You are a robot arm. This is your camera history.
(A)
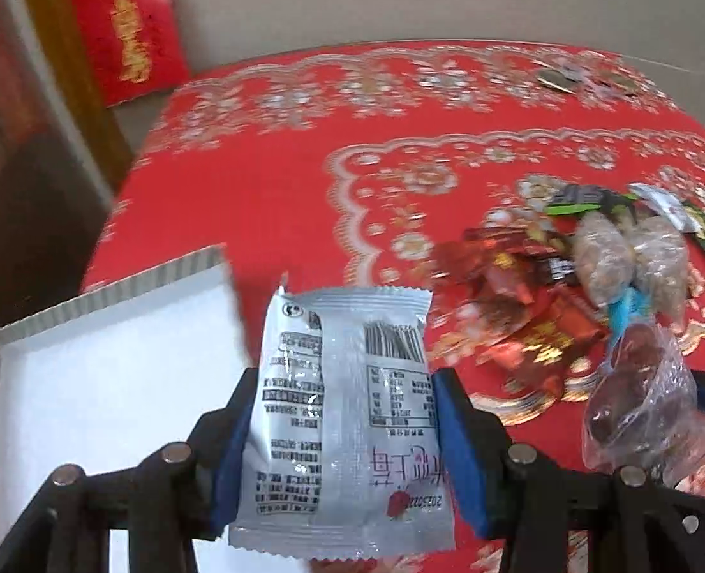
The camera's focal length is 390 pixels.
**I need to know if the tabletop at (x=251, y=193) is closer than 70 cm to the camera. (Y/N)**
Y

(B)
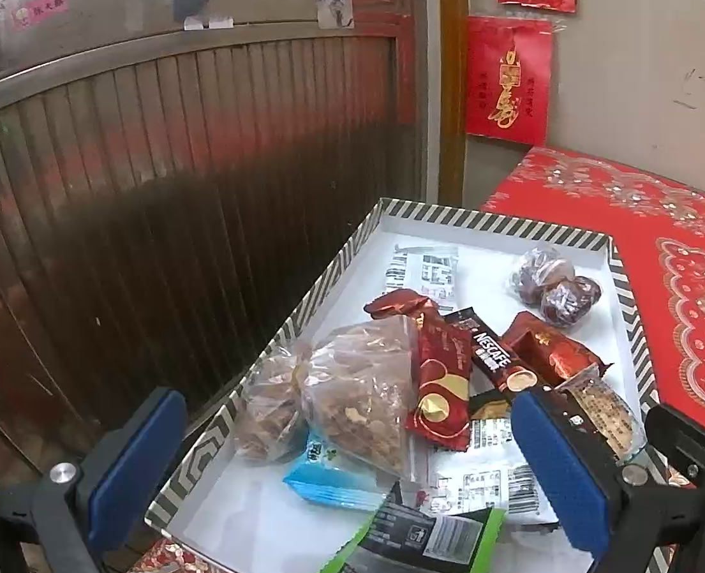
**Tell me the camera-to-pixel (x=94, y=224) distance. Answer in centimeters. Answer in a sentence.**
Pixel (x=94, y=224) is at a depth of 27.7 cm.

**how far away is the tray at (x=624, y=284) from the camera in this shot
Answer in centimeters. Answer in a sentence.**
Relative to the camera, the tray at (x=624, y=284) sits at a depth of 24.7 cm.

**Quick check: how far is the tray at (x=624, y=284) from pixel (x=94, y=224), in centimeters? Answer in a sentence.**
The segment joining the tray at (x=624, y=284) and pixel (x=94, y=224) has a length of 43.1 cm.

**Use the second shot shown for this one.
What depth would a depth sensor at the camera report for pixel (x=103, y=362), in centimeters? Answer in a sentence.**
The distance from the camera to pixel (x=103, y=362) is 31.6 cm.

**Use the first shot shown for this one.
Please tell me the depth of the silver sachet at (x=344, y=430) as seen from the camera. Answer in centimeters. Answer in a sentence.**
The silver sachet at (x=344, y=430) is at a depth of 9.5 cm.

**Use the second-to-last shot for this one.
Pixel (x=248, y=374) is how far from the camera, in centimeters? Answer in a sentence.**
The z-distance from the camera to pixel (x=248, y=374) is 10.4 cm.

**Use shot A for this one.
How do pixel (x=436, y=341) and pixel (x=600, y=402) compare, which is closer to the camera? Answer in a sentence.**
Between pixel (x=436, y=341) and pixel (x=600, y=402), the one more in the foreground is pixel (x=600, y=402).

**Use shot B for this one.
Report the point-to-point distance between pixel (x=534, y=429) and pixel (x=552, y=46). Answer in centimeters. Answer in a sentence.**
distance from pixel (x=534, y=429) to pixel (x=552, y=46) is roughly 76.3 cm

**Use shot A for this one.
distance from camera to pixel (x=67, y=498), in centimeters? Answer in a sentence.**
Pixel (x=67, y=498) sits 5.6 cm from the camera.

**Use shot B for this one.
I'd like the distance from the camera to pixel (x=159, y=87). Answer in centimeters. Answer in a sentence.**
The camera sees pixel (x=159, y=87) at a depth of 28.3 cm.

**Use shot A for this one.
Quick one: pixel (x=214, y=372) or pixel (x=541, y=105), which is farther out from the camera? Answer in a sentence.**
Seen from the camera, of pixel (x=541, y=105) and pixel (x=214, y=372) the further one is pixel (x=541, y=105).

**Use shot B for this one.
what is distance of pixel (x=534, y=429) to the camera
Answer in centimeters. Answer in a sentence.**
Relative to the camera, pixel (x=534, y=429) sits at a depth of 9.2 cm.

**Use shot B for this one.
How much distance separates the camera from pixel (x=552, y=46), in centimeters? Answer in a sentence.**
The camera is separated from pixel (x=552, y=46) by 57.0 cm.

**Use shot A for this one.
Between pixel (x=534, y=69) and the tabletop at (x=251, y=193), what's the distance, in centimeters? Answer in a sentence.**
The distance separating pixel (x=534, y=69) and the tabletop at (x=251, y=193) is roughly 46.3 cm.

